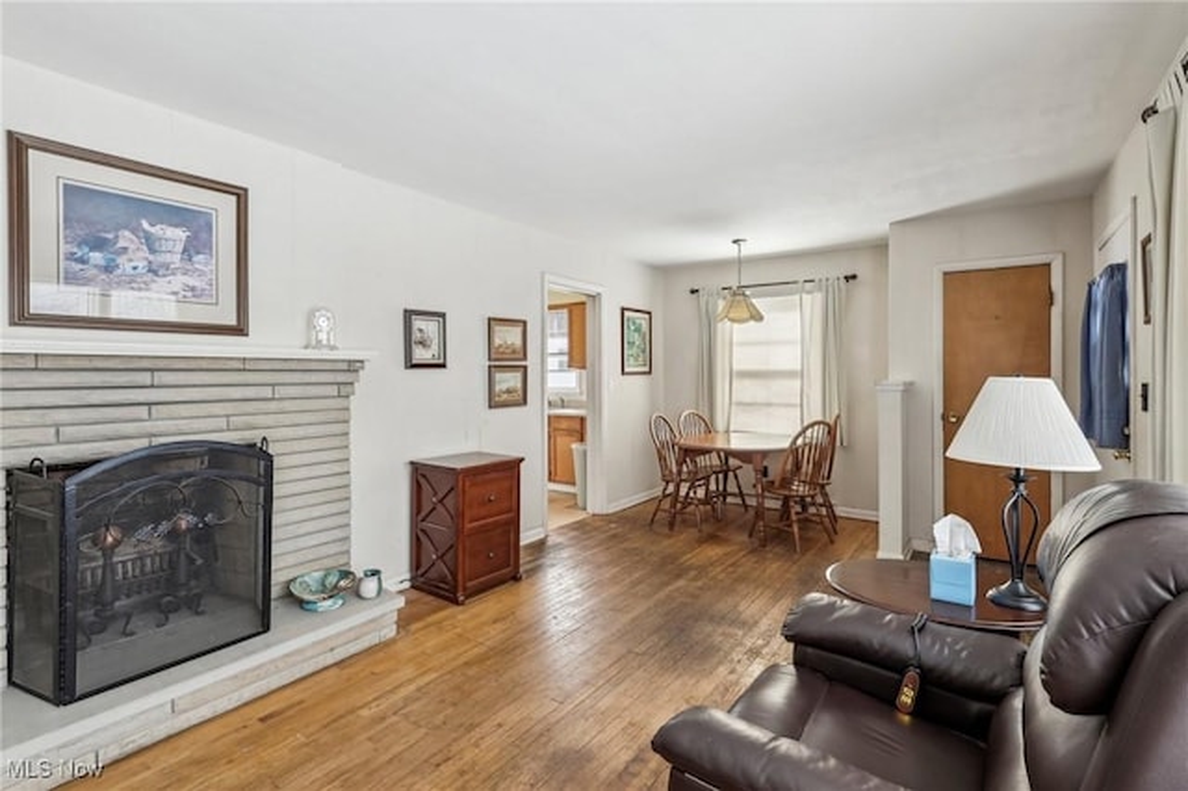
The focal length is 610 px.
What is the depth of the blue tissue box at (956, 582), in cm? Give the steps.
Edges: (953, 556), (953, 604)
Actual size ~ 15.1 cm
Apparent size = 604 - 556 = 48 px
Distance from the camera = focal length * actual size / apparent size = 610 * 15.1 / 48 = 191.9 cm
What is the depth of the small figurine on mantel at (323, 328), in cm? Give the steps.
Edges: (322, 307), (322, 350)
Actual size ~ 21.8 cm
Apparent size = 350 - 307 = 43 px
Distance from the camera = focal length * actual size / apparent size = 610 * 21.8 / 43 = 309.3 cm
